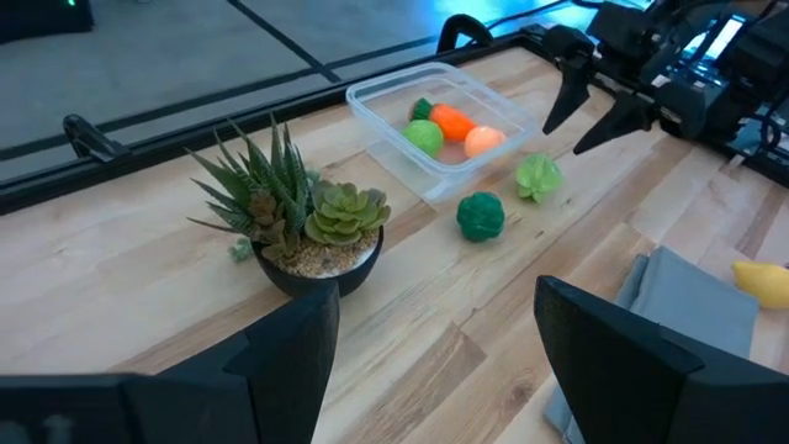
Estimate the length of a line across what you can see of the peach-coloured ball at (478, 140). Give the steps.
Real span ≈ 4.3 cm
Edges: (464, 148), (498, 130)
Apparent span = √((498 − 464)² + (148 − 130)²) = 38 px
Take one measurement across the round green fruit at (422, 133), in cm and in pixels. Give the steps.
Real span ≈ 4.7 cm
Edges: (409, 123), (441, 146)
Apparent span = √((441 − 409)² + (146 − 123)²) = 39 px
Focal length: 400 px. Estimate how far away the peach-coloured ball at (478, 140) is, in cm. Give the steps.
Distance from the camera = focal length × real span / apparent span = 400 × 4.3 / 38 = 45.3 cm
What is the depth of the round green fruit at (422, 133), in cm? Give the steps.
Distance from the camera = focal length × real span / apparent span = 400 × 4.7 / 39 = 48.2 cm
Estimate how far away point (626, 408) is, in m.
0.068
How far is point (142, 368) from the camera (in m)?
0.279
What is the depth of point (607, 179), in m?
0.519
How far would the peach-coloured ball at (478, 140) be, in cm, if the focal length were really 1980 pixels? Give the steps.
Distance from the camera = focal length × real span / apparent span = 1980 × 4.3 / 38 = 224.1 cm
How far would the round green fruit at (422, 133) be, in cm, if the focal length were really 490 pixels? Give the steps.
Distance from the camera = focal length × real span / apparent span = 490 × 4.7 / 39 = 59.1 cm
